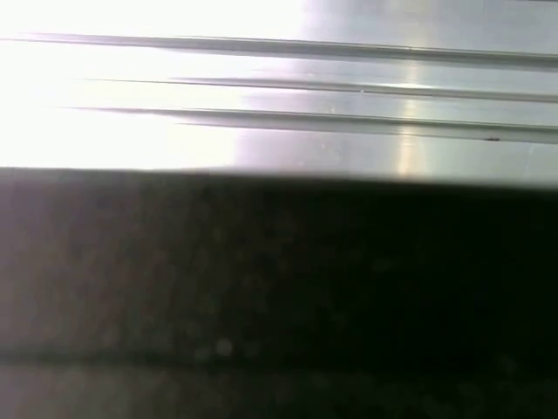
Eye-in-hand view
### Roughly how far is the surface at <245, 109> from the surface at <136, 24> in the actual scene?
76 millimeters

### the depth at the surface at <113, 118>?
191 millimeters

### For this image, determine the depth of the surface at <416, 96>.
191 millimeters

### Tell me if the surface at <136, 24> is nearer to the camera than 300 millimeters.
yep

### Would the surface at <245, 109> be more than 80 millimeters from the camera in this shot?
yep

